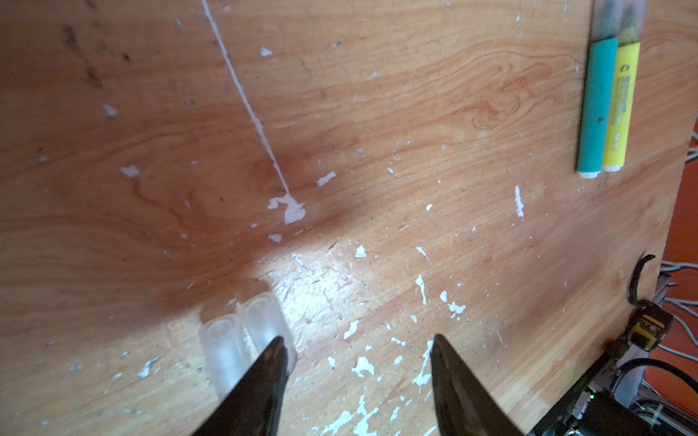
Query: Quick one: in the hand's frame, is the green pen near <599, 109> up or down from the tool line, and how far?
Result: Up by 67 mm
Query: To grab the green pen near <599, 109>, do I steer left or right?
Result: Right
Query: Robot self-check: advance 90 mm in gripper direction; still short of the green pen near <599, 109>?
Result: Yes
